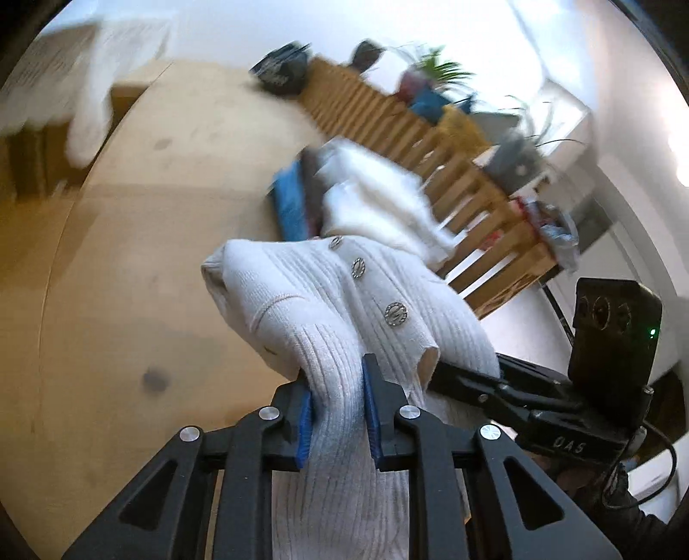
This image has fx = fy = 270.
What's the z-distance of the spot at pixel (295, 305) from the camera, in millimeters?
113 millimeters.
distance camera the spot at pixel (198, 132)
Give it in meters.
0.472 meters.
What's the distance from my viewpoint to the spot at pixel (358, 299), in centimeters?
13.8 centimeters.
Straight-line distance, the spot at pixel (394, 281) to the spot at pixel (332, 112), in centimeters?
91.5 centimeters.
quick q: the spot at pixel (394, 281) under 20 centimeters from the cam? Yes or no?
Yes.
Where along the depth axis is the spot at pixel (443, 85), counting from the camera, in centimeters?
58.0 centimeters.
